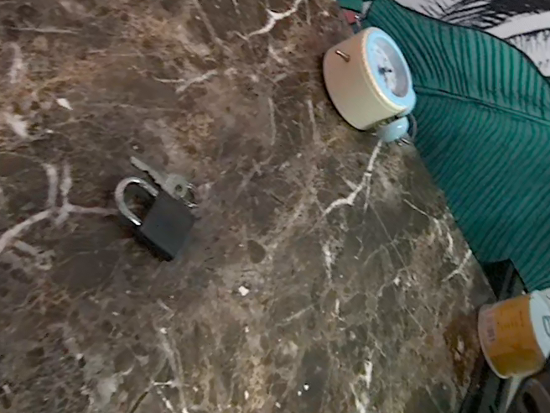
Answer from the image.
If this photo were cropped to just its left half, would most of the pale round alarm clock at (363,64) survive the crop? no
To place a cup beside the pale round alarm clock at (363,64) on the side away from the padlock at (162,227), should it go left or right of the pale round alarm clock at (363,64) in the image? right
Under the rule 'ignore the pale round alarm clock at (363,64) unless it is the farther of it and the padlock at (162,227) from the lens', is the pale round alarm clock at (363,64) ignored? no
